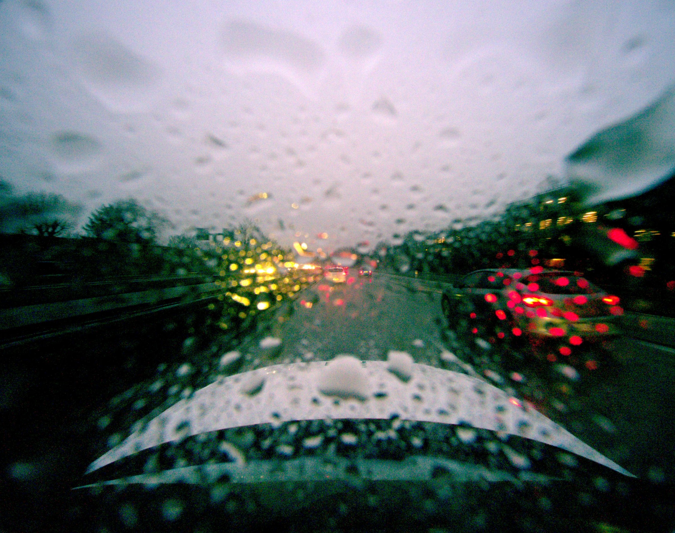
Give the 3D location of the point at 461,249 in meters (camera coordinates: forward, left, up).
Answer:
(47.49, -22.49, 2.84)

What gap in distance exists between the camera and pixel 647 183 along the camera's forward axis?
22.5 m

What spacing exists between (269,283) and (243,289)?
147 inches

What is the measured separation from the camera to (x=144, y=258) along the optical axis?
27.0 meters

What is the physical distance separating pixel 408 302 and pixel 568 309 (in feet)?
23.5

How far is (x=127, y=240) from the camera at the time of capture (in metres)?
40.9

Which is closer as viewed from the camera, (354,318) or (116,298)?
(116,298)

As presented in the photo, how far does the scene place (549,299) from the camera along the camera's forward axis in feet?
12.8

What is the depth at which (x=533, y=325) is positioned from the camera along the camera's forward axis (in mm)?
4040

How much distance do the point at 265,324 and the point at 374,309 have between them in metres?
3.84

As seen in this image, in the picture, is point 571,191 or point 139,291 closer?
point 139,291

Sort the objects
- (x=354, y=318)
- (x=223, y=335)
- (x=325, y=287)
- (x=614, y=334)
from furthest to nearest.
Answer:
(x=325, y=287)
(x=354, y=318)
(x=223, y=335)
(x=614, y=334)

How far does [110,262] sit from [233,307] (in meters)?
23.1

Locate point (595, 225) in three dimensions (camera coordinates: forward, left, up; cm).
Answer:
(2430, -2441, 378)

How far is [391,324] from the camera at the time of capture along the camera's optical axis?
6.43m

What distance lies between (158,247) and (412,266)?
39498mm

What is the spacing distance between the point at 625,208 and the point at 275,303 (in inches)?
1475

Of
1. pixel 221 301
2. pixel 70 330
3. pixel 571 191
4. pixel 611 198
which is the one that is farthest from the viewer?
pixel 571 191

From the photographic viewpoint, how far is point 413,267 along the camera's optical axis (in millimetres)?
32373

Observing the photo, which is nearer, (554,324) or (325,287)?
(554,324)

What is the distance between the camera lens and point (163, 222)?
140 ft

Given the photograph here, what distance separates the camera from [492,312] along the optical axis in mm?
5249

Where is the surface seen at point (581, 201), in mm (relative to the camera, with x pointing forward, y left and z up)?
(31451, -29845, 7787)
